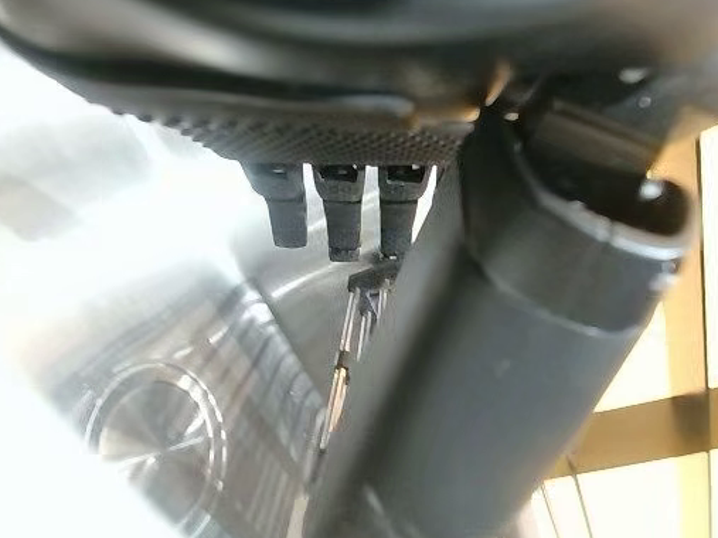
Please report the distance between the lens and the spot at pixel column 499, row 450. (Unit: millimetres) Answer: around 59 mm
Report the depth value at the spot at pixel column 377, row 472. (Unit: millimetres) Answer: around 66 mm
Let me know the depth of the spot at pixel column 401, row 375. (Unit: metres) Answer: around 0.061 m
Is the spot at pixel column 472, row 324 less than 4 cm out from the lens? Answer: no
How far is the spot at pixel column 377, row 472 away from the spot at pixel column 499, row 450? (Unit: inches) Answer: around 0.8 in
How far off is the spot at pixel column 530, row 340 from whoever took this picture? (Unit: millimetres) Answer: around 51 mm
